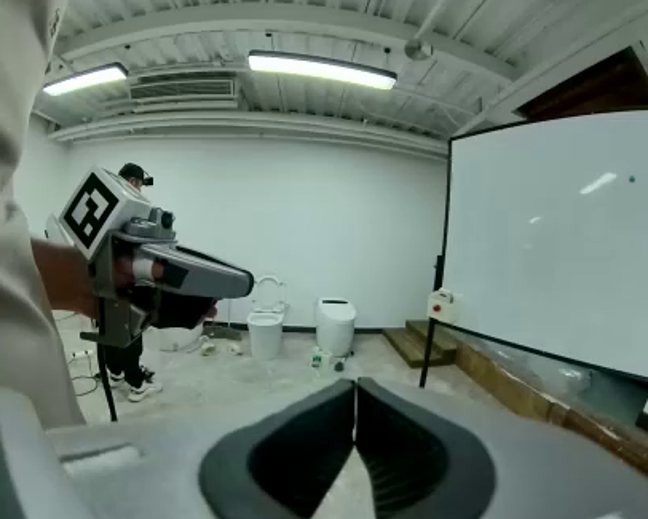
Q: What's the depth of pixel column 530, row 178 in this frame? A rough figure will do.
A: 69 centimeters
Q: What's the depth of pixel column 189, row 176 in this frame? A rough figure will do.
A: 289 centimeters
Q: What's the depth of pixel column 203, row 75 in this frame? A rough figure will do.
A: 206 centimeters
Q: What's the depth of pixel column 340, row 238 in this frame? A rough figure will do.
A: 306 centimeters
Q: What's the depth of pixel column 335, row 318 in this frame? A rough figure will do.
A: 235 centimeters
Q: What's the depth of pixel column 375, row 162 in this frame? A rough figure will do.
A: 307 centimeters
